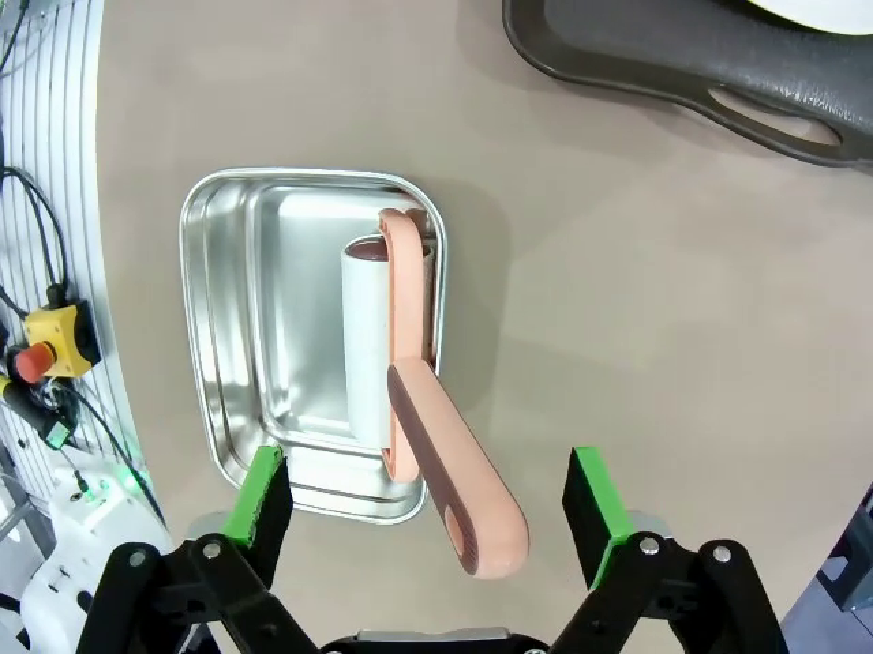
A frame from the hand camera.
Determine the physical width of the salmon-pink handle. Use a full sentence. The width across the salmon-pink handle works out to 0.8 inches.
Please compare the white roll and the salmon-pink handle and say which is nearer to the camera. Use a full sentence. The white roll and the salmon-pink handle differ in depth, and the closer of them is the salmon-pink handle.
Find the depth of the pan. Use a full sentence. The distance from the camera to the pan is 10.5 inches.
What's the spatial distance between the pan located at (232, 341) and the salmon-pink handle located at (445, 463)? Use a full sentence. Between the pan and the salmon-pink handle, the distance is 6.8 inches.
